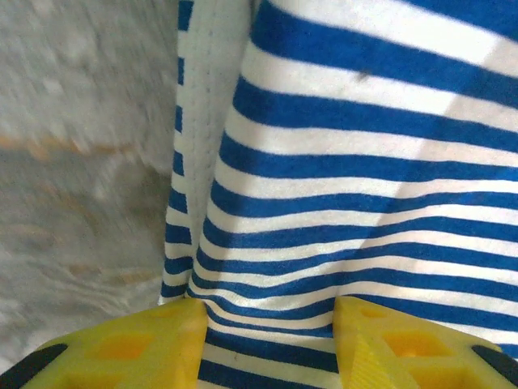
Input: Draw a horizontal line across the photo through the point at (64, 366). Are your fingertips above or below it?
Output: In the photo, the fingertips are above the point at (64, 366).
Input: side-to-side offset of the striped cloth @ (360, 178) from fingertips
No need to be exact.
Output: About 2 centimeters right.
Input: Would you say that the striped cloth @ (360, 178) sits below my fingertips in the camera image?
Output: No.
